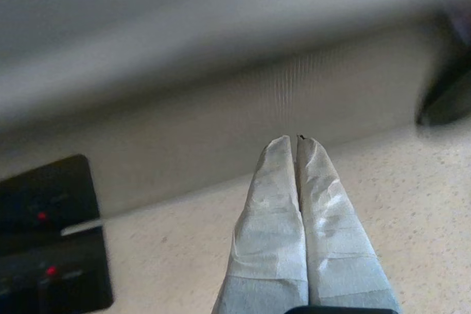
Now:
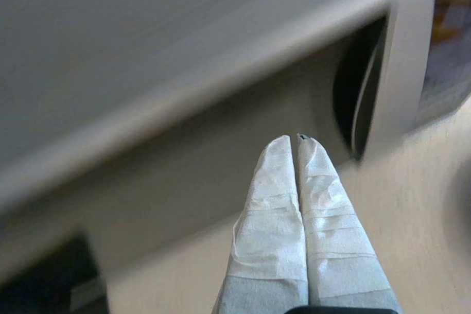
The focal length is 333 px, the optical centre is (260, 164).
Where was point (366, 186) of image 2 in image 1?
[409, 135]
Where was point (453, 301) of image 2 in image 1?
out of view
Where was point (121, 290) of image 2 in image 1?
[123, 225]
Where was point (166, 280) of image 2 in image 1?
[177, 218]
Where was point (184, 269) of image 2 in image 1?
[197, 207]
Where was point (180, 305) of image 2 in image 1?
[192, 245]
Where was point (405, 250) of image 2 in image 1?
[443, 206]
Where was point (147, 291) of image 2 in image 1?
[154, 227]
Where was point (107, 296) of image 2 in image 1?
[106, 230]
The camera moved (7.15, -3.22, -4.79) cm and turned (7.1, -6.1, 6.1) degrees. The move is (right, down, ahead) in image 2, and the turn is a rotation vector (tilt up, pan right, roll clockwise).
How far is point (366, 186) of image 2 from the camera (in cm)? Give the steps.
Match in image 1: (409, 135)
Lens distortion: small
Corrected for the turn = (409, 135) rotated by (-7.1, 6.1, -6.1) degrees = (451, 157)
Disparity in x = 451 - 366 = 85 px
Pixels from centre = 451 - 260 = 191 px
Depth = (focal length * move right - pixels from centre * move ahead) / disparity = (333 * 7.15 - 191 * (-4.79)) / 85 = (2380.95 - (-914.89)) / 85 = 3295.84 / 85 = 38.8 cm
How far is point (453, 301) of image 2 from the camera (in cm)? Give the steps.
Match in image 1: out of view, so can't triangulate
Depth by eye ~ 33.9 cm
